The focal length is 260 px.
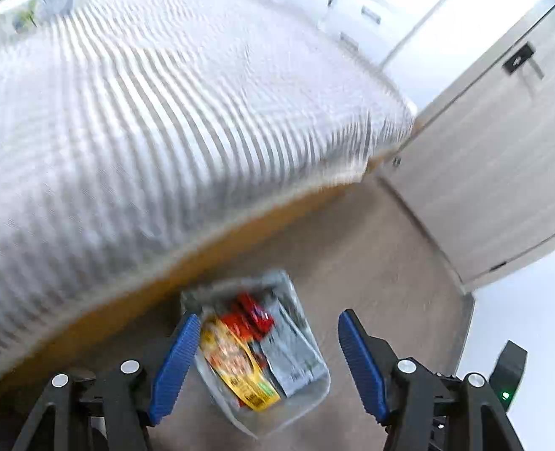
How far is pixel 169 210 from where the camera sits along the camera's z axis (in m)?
0.163

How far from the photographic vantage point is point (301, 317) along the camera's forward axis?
0.451 metres

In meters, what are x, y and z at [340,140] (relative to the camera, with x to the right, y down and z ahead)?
(0.077, -0.104, 0.299)

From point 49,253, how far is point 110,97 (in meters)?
0.126

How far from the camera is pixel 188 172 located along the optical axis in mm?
168

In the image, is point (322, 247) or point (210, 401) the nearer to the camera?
point (210, 401)

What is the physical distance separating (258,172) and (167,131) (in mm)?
82

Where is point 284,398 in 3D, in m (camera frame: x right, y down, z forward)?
(0.017, 0.354, 0.454)

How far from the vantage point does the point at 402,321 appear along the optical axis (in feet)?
2.707

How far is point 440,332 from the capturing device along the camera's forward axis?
2.933 ft

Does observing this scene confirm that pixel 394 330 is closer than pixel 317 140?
No

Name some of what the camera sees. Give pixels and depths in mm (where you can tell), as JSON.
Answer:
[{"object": "pale grey bin", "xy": [315, 397], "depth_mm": 397}, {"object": "grey-and-white striped blanket", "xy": [124, 135], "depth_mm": 144}, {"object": "green light", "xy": [505, 395]}, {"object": "yellow snack bag", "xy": [239, 363], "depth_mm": 465}, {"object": "grey printed packet", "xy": [290, 353], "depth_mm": 471}]

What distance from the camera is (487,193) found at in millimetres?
848

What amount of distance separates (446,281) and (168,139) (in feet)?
4.430

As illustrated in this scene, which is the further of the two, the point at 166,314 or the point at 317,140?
the point at 166,314

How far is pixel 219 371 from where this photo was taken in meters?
0.449

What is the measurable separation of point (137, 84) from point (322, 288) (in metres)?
0.686

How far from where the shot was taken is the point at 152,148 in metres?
0.153
